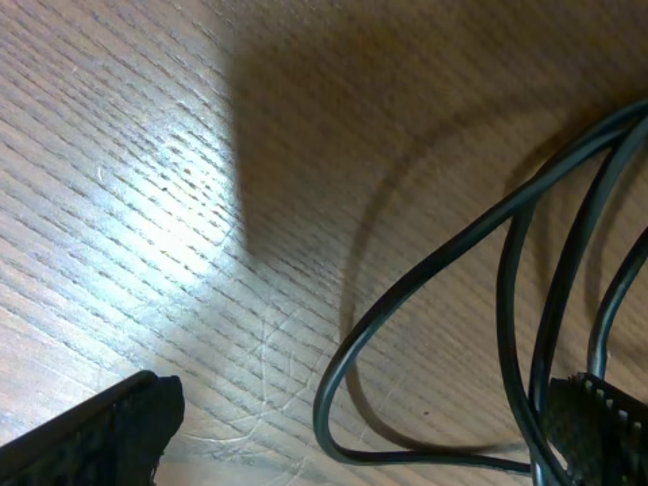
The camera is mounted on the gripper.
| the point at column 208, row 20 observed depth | 11 cm |
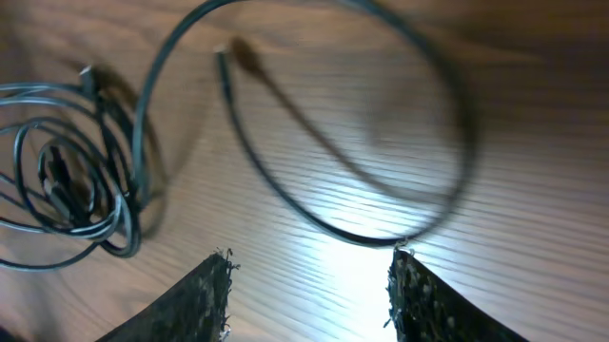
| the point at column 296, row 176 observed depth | 17 cm |
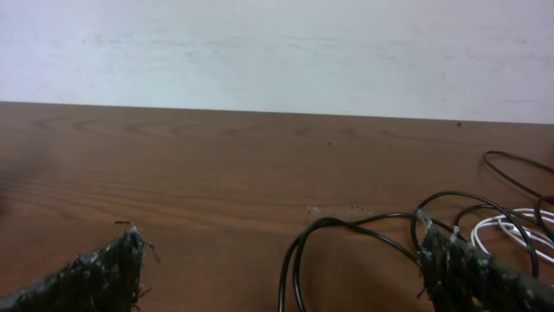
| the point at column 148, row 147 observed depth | 48 cm |
